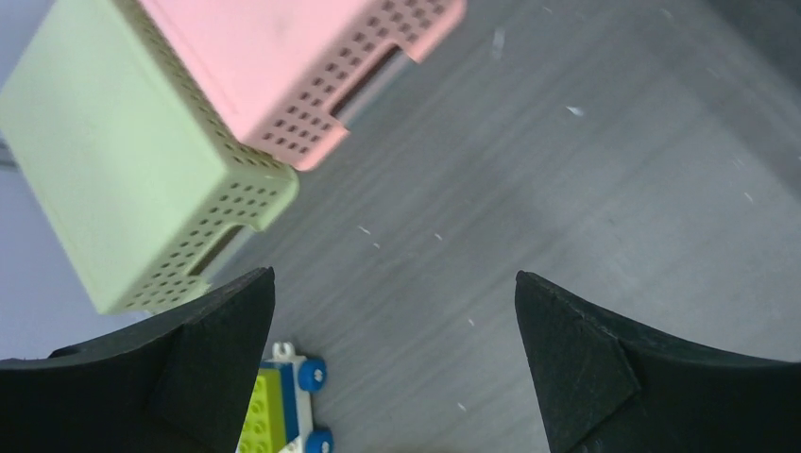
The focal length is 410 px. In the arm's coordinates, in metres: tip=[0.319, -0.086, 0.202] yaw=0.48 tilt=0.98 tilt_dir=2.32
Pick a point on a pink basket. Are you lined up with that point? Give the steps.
Pink basket: pixel (279, 56)
Going straight down, the gripper lands at: (483, 264)
Gap right in the picture ≈ -0.129 m
Gap up in the picture ≈ 0.149 m
Picture right, in the arm's axes = (cos(yaw), sin(yaw)) = (cos(0.48), sin(0.48)) = (0.887, 0.462)
Picture up, in the arm's axes = (-sin(yaw), cos(yaw)) = (-0.462, 0.887)
Move = gap right × picture right + gap up × picture up = -0.129 × (0.887, 0.462) + 0.149 × (-0.462, 0.887) = (-0.183, 0.073) m
New position = tip + move = (0.319, -0.086) + (-0.183, 0.073) = (0.136, -0.013) m
Length of the move = √((-0.183)² + 0.073²) = 0.197 m
Lined up (within 0.02 m)? 0.197 ≥ 0.02, so no
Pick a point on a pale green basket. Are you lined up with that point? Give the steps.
Pale green basket: pixel (148, 183)
Going straight down, the gripper lands at: (483, 264)
Gap right in the picture ≈ -0.260 m
Gap up in the picture ≈ 0.066 m
Picture right, in the arm's axes = (cos(yaw), sin(yaw)) = (cos(0.48), sin(0.48)) = (0.887, 0.462)
Picture up, in the arm's axes = (-sin(yaw), cos(yaw)) = (-0.462, 0.887)
Move = gap right × picture right + gap up × picture up = -0.260 × (0.887, 0.462) + 0.066 × (-0.462, 0.887) = (-0.261, -0.062) m
New position = tip + move = (0.319, -0.086) + (-0.261, -0.062) = (0.058, -0.148) m
Length of the move = √((-0.261)² + (-0.062)²) = 0.268 m
Lined up (within 0.02 m)? 0.268 ≥ 0.02, so no
